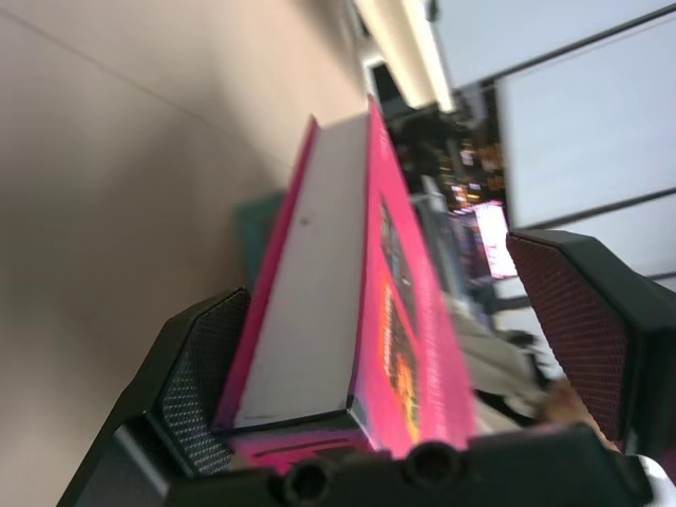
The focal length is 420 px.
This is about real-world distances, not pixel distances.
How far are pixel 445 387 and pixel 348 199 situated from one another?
11.1cm

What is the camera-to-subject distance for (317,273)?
0.105 m

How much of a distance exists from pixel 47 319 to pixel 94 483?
48 millimetres

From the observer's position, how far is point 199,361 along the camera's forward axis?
0.080 metres

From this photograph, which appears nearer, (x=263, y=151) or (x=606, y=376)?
(x=606, y=376)

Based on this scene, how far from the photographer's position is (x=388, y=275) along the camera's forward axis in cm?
12.6

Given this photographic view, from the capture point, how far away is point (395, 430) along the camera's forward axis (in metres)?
0.100

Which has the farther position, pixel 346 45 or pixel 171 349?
pixel 346 45

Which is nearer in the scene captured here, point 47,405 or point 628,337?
point 628,337

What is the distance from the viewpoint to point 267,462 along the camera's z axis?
3.21 inches

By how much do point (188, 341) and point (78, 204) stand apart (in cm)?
5.5

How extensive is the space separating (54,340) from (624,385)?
0.373 feet

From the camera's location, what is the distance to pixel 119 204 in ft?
0.387

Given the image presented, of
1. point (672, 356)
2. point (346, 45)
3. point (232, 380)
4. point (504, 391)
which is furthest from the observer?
point (504, 391)

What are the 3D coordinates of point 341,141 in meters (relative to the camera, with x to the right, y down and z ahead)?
(0.001, -0.044, 0.159)

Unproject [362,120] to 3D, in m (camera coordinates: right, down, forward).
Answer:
(0.010, -0.054, 0.166)

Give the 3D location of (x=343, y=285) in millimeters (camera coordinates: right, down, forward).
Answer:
(1, 7, 100)

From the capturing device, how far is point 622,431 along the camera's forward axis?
0.224 feet

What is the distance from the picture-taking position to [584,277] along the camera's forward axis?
0.232ft

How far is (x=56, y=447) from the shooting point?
0.092 meters

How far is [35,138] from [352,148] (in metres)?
0.095

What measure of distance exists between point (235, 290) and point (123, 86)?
7.8cm

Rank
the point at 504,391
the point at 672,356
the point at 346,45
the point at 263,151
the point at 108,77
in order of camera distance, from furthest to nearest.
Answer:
the point at 504,391, the point at 346,45, the point at 263,151, the point at 108,77, the point at 672,356
